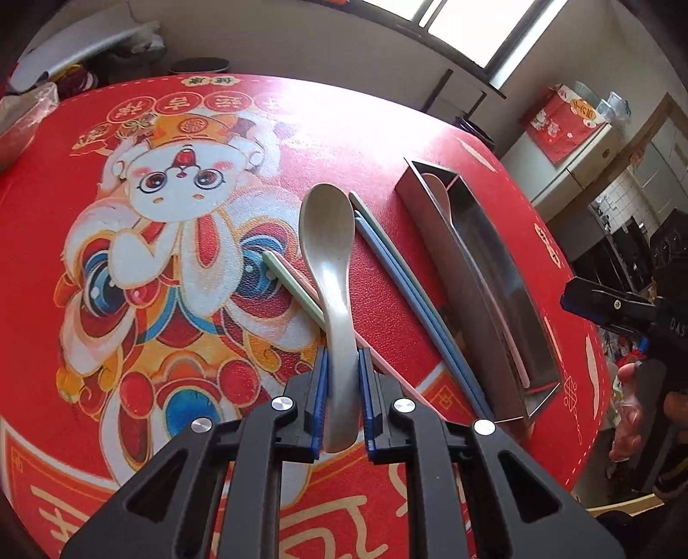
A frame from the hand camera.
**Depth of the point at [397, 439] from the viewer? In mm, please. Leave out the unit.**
68

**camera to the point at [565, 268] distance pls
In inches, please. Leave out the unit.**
17.2

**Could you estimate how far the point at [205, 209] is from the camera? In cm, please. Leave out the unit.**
18.2

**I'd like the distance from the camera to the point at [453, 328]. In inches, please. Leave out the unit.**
8.5

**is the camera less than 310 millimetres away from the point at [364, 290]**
Yes.

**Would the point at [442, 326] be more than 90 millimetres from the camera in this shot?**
Yes.

